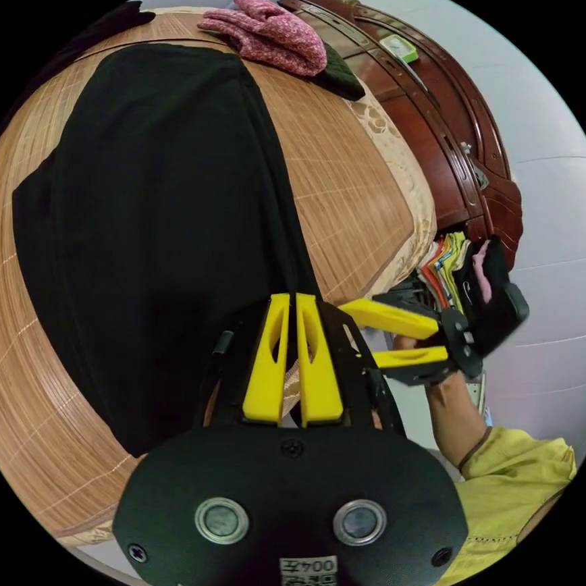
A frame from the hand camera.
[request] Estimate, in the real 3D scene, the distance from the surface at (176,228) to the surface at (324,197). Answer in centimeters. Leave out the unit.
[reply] 29
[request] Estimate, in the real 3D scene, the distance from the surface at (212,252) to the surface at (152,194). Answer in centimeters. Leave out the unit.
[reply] 10
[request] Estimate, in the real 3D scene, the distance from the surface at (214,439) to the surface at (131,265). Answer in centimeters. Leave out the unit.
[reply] 17
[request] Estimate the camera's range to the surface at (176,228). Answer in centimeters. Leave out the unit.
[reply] 17
